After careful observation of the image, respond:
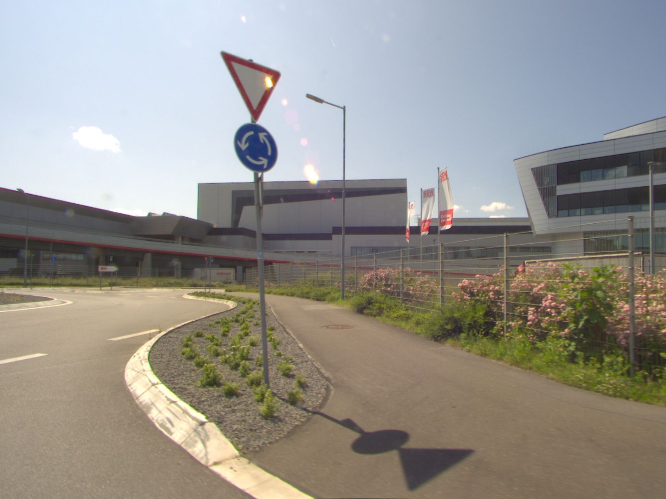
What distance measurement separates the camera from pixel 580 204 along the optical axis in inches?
1938

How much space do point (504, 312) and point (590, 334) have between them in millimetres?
1938

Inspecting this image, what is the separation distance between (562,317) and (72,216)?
8273cm

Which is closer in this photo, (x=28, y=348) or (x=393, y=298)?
(x=28, y=348)

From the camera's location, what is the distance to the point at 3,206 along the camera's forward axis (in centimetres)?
6161

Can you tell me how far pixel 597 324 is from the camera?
524 cm

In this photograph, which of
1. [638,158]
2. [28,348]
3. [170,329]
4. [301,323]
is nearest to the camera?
[28,348]

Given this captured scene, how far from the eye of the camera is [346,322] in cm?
1099

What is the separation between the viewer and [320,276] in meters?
23.2

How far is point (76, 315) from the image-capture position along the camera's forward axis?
13.0m

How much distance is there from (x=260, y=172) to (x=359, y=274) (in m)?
11.8

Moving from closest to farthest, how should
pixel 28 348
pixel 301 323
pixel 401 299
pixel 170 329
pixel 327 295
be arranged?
pixel 28 348
pixel 170 329
pixel 301 323
pixel 401 299
pixel 327 295

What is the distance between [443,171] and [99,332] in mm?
23922

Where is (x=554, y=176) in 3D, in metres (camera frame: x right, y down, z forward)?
(28.80, -9.08, 51.40)

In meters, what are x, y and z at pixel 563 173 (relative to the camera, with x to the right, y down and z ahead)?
(29.68, -9.42, 50.79)

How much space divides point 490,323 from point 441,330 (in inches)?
37.8

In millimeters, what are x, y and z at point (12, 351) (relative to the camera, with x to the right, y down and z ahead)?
(-5610, 1728, 7541)

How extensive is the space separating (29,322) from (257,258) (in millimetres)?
53222

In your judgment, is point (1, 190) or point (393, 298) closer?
point (393, 298)

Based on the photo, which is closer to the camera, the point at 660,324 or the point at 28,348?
the point at 660,324

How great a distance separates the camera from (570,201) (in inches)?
1968

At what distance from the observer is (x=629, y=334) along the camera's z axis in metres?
5.19

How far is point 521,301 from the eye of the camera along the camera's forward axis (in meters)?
7.20
